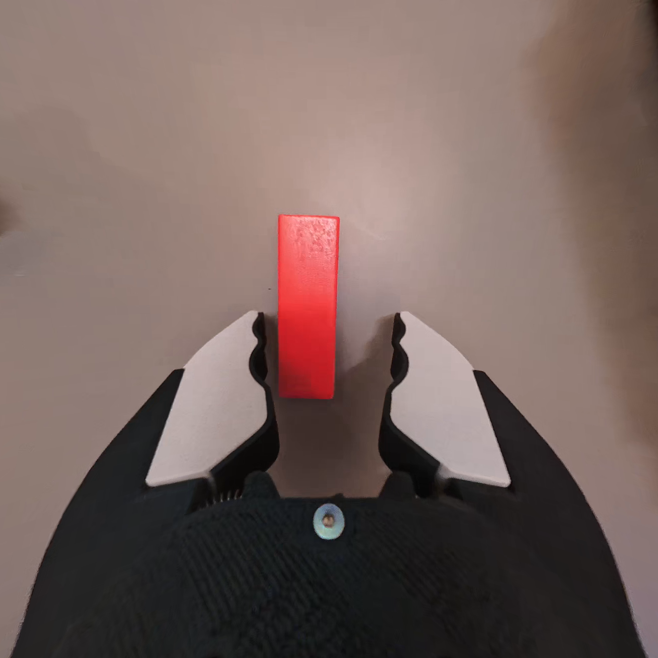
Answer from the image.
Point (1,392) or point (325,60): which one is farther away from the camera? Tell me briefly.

Point (1,392) is further.

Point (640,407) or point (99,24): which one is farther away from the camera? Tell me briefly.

Point (640,407) is further.

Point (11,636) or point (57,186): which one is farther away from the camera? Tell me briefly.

Point (11,636) is further.

